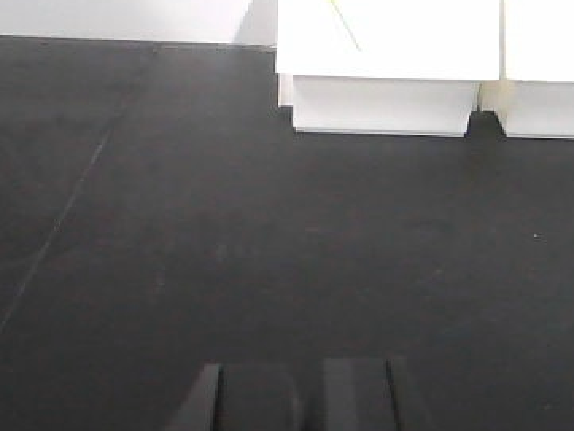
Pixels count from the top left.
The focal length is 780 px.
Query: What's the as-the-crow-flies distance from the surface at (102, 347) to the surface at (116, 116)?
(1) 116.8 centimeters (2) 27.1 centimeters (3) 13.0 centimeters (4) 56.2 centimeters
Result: (2) 27.1 centimeters
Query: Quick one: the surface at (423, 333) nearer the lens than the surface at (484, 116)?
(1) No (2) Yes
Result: (2) Yes
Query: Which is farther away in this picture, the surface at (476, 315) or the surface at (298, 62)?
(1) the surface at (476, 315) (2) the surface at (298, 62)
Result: (2) the surface at (298, 62)
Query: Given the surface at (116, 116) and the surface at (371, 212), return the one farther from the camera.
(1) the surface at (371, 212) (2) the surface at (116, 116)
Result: (2) the surface at (116, 116)
